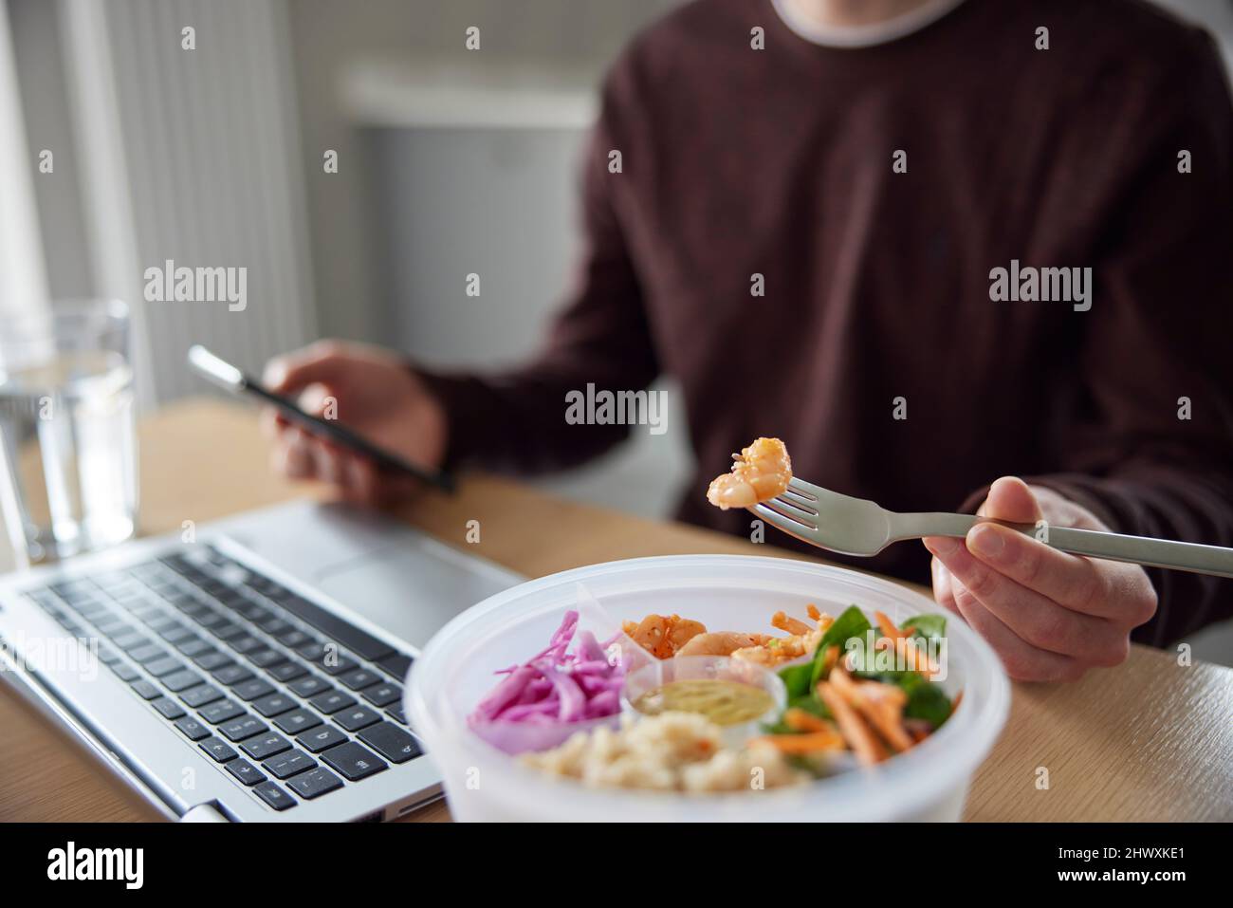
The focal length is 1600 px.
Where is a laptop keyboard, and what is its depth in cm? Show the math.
Pixel: (245, 671)
Opposite edges: (33, 590), (414, 756)
Apparent size = sqrt((414 - 33)^2 + (756 - 590)^2) = 416 px
Actual size: about 15.6 cm
Depth = focal length * actual size / apparent size = 1600 * 15.6 / 416 = 60.0 cm
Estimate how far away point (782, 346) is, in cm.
94.9
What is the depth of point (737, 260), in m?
0.948
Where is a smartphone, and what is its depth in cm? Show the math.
Pixel: (309, 421)
Opposite edges: (189, 357), (452, 490)
Apparent size = sqrt((452 - 189)^2 + (490 - 357)^2) = 295 px
Actual size: about 13.9 cm
Depth = focal length * actual size / apparent size = 1600 * 13.9 / 295 = 75.4 cm
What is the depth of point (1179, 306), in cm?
78.0
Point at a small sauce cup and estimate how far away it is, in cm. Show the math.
Pixel: (709, 673)
Opposite edges: (627, 675), (787, 699)
Apparent size = sqrt((787 - 627)^2 + (699 - 675)^2) = 162 px
Actual size: about 4.9 cm
Depth = focal length * actual size / apparent size = 1600 * 4.9 / 162 = 48.4 cm
